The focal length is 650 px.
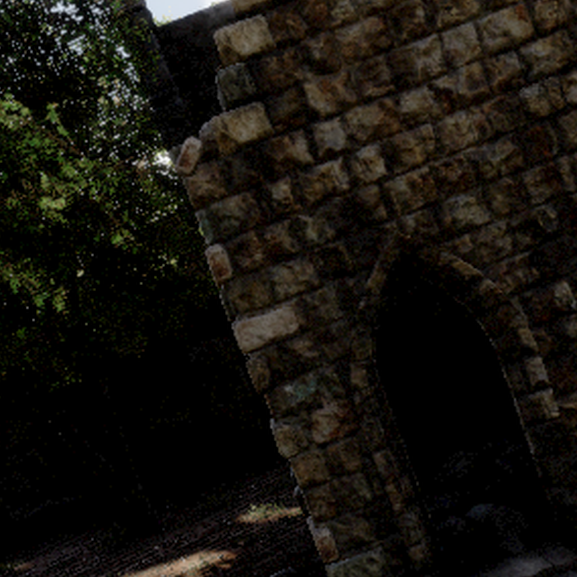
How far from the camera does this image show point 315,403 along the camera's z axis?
716cm

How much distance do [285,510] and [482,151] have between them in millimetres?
9113

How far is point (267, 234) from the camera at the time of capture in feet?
23.9

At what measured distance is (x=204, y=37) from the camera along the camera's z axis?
13.2 metres

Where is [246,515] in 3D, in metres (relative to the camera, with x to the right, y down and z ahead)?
(-0.97, 5.31, 14.38)

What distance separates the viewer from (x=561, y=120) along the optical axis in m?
7.62

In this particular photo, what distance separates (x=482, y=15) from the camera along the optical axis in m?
7.66

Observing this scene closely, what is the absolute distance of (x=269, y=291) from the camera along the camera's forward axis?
7.23 metres

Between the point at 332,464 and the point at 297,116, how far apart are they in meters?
3.80

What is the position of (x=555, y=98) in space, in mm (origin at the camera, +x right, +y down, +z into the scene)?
(2835, -1930, 7544)

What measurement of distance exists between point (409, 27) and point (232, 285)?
3.31m

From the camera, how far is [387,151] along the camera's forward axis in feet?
24.5

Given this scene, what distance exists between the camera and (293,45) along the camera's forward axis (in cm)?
749

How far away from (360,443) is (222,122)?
3779mm

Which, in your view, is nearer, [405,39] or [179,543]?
[405,39]

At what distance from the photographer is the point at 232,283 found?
7212 mm

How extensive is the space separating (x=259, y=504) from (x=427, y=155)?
10.2 m

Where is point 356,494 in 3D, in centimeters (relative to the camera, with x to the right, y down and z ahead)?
(77, 236, 709)

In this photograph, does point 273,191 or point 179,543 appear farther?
point 179,543

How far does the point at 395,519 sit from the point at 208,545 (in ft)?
22.8
